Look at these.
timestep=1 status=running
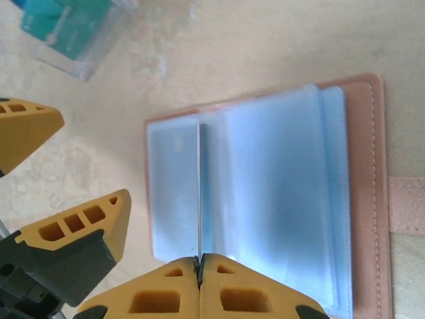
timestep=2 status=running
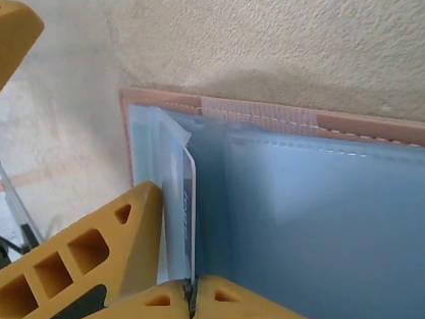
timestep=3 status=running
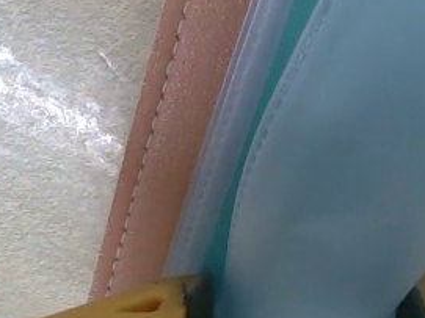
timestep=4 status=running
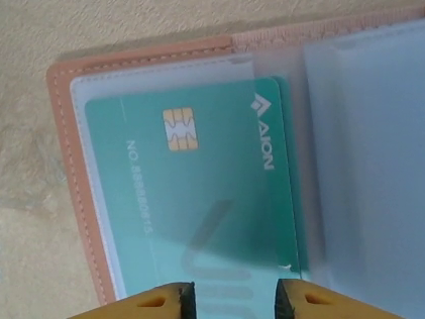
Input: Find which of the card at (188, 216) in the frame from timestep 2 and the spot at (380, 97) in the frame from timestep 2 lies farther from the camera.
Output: card at (188, 216) in the frame from timestep 2
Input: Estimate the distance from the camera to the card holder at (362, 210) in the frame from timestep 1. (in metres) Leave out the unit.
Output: 0.127
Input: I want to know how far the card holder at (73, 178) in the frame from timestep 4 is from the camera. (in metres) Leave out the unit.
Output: 0.131
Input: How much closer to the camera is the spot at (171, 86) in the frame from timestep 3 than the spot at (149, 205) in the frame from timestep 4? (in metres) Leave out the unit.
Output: 0.020
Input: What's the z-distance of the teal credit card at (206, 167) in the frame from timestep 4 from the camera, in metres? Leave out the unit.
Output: 0.104
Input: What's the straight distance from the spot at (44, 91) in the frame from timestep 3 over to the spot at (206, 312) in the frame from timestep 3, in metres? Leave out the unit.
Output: 0.040
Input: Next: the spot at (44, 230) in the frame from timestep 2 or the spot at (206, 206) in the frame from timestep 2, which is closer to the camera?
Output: spot at (206, 206) in the frame from timestep 2
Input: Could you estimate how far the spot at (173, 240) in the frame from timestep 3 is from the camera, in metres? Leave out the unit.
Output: 0.102
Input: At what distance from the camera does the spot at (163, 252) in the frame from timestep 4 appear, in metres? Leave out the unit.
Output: 0.115
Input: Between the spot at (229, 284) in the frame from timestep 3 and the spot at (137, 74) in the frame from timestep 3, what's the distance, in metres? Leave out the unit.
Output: 0.034
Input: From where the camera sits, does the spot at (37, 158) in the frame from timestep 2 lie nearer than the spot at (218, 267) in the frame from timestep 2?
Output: No
